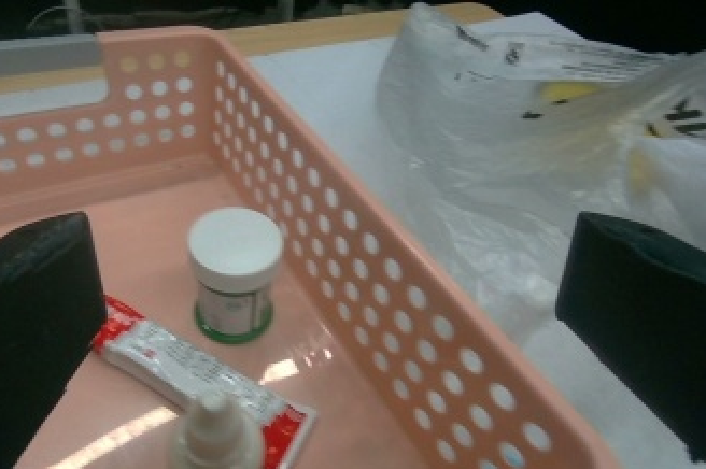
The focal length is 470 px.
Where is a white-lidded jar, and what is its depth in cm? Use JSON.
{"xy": [233, 235], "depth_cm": 20.1}
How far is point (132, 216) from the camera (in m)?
0.273
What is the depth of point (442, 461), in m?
0.189
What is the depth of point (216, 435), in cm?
12.4
